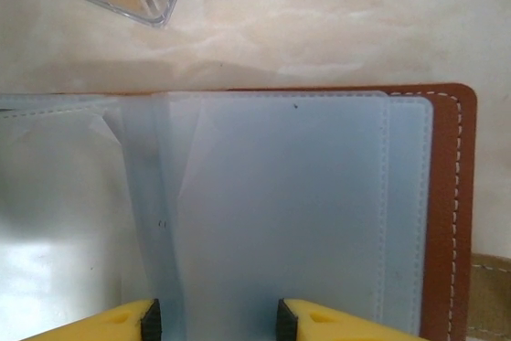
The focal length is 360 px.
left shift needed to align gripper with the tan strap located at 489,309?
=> No.
